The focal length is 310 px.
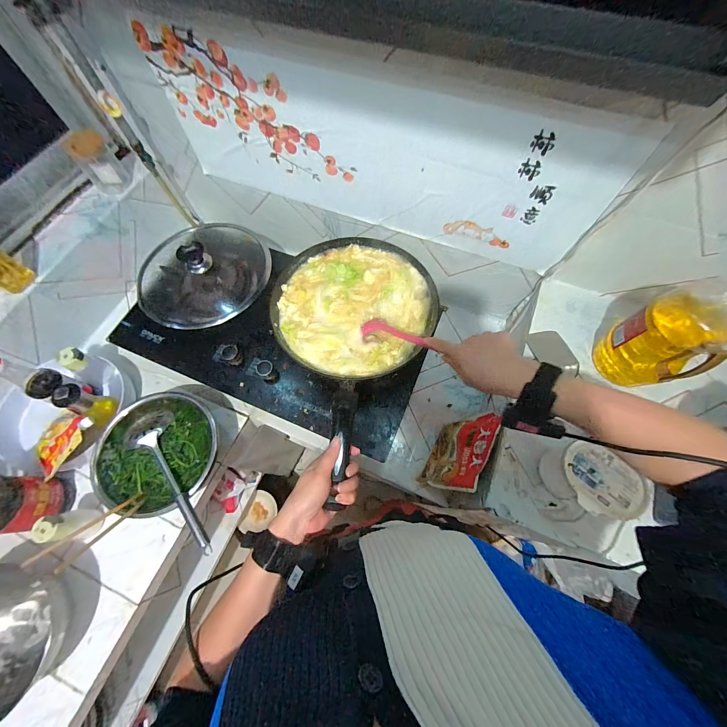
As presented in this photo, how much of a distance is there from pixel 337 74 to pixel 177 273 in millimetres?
529

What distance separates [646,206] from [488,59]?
31.5 centimetres

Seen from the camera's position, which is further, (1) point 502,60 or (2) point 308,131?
(2) point 308,131

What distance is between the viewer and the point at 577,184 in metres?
0.476

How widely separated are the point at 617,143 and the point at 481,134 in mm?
181

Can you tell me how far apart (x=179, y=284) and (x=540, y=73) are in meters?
0.769

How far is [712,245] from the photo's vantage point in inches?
18.23

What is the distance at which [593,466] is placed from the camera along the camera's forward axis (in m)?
0.426

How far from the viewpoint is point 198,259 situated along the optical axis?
2.286 ft

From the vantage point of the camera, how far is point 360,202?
671 millimetres

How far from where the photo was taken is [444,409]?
2.447 feet

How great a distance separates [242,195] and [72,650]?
100.8 centimetres

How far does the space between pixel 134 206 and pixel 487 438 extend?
1003 mm

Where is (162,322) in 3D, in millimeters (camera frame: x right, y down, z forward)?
(-460, -94, 708)

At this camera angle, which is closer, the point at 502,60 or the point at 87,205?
the point at 502,60

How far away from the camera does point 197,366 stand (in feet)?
2.267

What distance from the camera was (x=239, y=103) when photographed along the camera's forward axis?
57.8 centimetres

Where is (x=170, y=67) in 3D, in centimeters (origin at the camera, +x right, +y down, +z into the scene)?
(-35.5, -54.4, 56.9)

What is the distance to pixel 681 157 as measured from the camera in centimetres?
39.6

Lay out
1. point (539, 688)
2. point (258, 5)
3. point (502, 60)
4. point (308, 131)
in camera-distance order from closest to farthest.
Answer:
point (539, 688) < point (502, 60) < point (258, 5) < point (308, 131)

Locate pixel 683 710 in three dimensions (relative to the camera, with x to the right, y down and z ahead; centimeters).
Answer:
(15.9, 17.2, 15.4)

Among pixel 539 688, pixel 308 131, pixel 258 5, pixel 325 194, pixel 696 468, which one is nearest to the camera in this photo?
pixel 539 688

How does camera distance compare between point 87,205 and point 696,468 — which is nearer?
point 696,468
